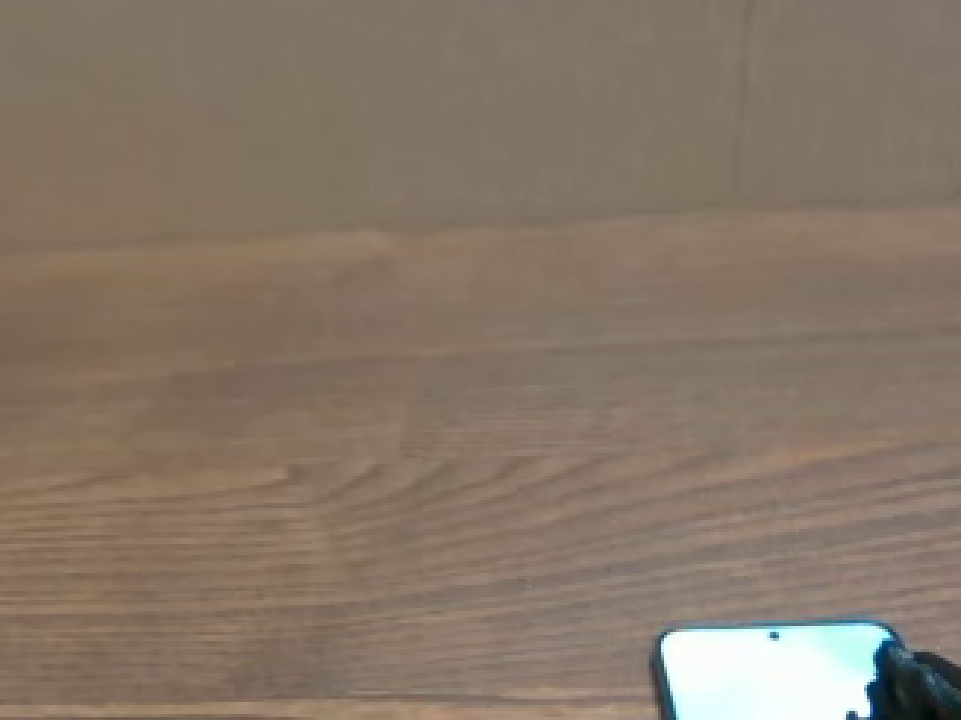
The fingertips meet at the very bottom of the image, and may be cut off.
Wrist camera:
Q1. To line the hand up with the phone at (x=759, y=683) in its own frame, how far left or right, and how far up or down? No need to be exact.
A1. Right by 4 in / down by 6 in

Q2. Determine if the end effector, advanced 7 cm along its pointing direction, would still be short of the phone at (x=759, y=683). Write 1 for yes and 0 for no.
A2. 1

